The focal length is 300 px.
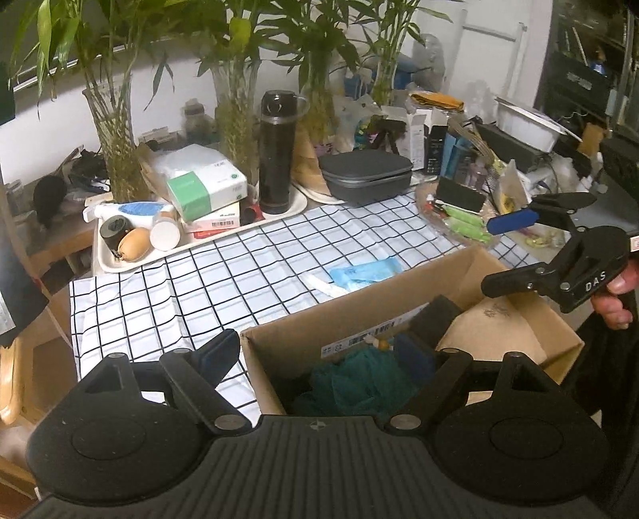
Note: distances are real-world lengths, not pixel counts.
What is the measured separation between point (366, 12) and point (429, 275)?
731mm

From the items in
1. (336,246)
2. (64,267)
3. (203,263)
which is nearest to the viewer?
(203,263)

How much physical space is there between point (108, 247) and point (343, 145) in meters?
0.656

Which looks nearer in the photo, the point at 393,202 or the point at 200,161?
the point at 200,161

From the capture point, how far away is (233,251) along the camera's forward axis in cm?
49.1

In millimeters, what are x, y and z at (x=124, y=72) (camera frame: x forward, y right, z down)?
(360, -345, -345)

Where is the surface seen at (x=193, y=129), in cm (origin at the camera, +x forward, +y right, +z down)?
(82.2, -39.7, -43.8)

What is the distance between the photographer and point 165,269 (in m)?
0.442

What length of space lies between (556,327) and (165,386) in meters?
0.314

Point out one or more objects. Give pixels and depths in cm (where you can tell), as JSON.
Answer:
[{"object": "grey case", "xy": [366, 176], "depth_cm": 57.5}, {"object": "black flask", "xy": [276, 152], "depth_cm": 50.0}, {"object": "white tray", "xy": [200, 244], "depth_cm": 48.1}, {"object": "light blue soft packet", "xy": [366, 272], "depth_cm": 46.5}, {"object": "dark sponge", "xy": [437, 315], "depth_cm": 27.2}, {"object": "wooden chair", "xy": [24, 359]}]

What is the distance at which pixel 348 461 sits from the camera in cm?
4.9

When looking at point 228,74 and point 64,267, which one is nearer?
point 228,74

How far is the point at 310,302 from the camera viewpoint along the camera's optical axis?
428 millimetres

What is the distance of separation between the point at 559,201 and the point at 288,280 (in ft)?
1.250

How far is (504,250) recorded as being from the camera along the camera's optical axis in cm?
56.7

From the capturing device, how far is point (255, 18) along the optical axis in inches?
15.79

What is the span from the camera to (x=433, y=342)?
0.862 ft

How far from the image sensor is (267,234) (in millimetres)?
535
